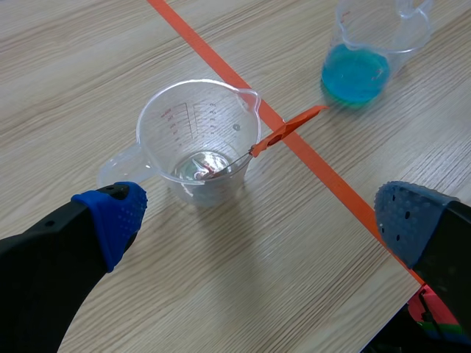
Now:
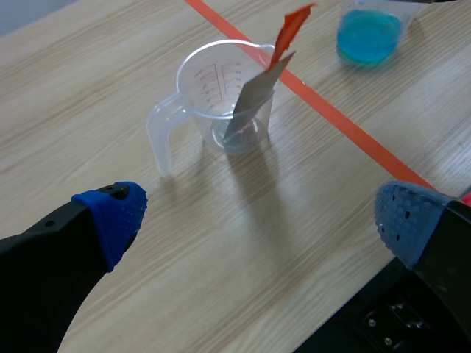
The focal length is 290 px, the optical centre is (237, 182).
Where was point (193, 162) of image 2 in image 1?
[155, 211]
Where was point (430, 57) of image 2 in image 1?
[416, 102]
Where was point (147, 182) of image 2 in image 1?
hidden
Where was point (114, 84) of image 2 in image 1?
[64, 106]
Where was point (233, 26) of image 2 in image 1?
[209, 46]
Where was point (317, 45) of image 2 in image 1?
[300, 77]
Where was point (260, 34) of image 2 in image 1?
[239, 59]
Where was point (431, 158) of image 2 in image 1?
hidden
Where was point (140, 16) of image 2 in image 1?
[101, 22]
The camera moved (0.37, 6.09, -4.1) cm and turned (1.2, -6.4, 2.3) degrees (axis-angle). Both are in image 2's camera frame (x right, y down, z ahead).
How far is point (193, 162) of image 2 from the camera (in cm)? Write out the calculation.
Match in image 1: (155, 211)
Lens distortion: small
Without the rotation = (155, 211) rotated by (-1.2, 6.4, -2.3) degrees = (190, 219)
Shift in y = 219 - 162 = 57 px
Pixels from centre = 219 - 182 = 37 px
Depth = (focal length * move down - pixels from centre * move ahead) / shift = (290 * 6.09 - 37 * (-4.1)) / 57 = (1766.1 - (-151.7)) / 57 = 1917.8 / 57 = 33.6 cm
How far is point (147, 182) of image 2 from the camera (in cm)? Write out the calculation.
Match in image 1: hidden, so can't triangulate
Estimated depth ≈ 32.9 cm
